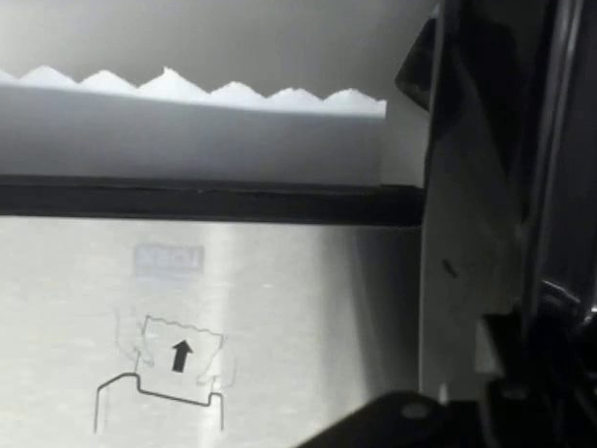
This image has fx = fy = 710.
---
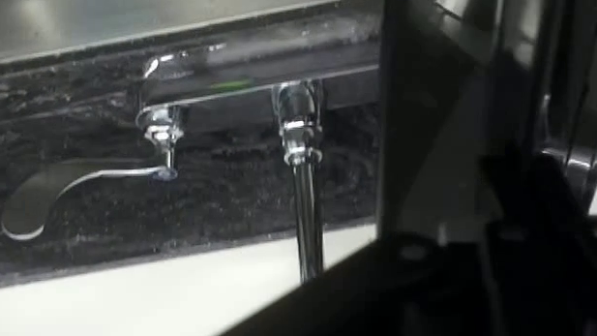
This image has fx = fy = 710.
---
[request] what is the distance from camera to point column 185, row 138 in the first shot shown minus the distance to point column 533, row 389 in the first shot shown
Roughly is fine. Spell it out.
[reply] twenty-one centimetres
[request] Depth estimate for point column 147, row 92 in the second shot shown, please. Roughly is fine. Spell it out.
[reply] fifty-eight centimetres
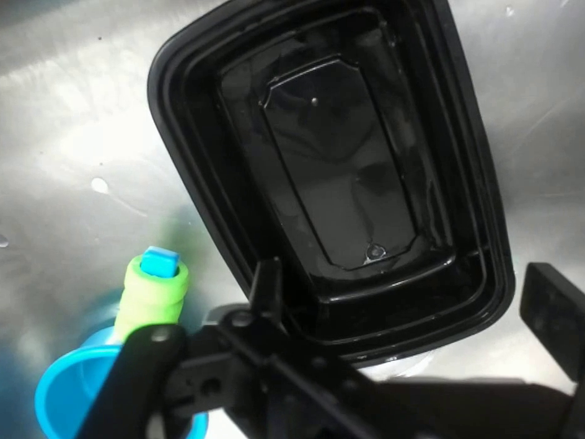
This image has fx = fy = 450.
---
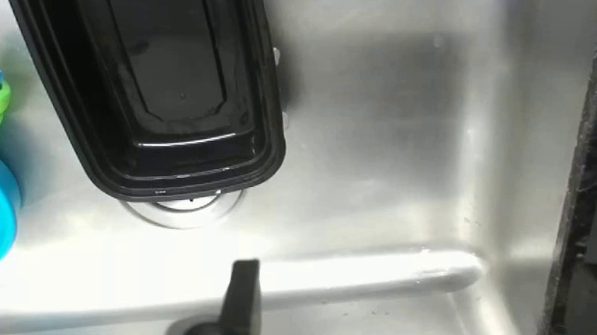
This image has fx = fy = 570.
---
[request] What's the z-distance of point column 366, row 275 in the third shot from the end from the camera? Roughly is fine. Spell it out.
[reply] eleven centimetres
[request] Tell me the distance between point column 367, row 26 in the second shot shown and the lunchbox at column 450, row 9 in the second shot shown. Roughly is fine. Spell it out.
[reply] thirty-six centimetres
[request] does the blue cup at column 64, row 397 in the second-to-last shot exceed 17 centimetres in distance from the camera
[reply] yes
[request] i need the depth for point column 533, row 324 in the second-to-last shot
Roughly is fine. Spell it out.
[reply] fifteen centimetres
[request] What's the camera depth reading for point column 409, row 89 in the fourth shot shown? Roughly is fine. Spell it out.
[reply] forty-five centimetres
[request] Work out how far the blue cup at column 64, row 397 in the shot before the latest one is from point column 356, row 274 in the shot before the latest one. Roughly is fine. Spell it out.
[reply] twenty-three centimetres
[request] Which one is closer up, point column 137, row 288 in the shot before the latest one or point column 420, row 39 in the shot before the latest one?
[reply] point column 420, row 39 in the shot before the latest one
